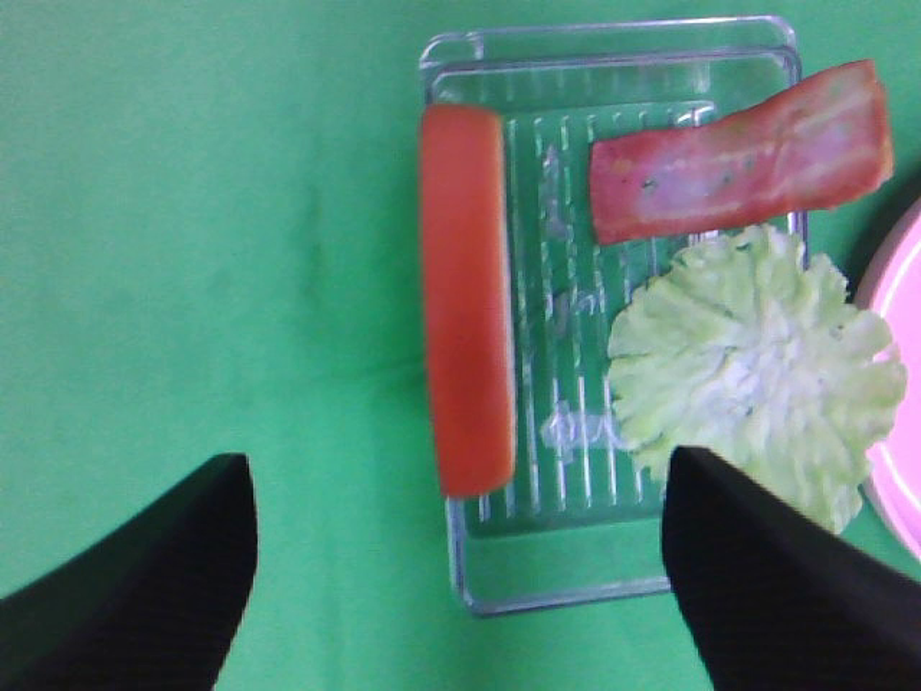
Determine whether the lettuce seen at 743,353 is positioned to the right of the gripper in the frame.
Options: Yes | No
Yes

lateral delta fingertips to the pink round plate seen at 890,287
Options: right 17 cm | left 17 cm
right 17 cm

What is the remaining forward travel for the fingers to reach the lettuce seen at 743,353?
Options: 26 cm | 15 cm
15 cm

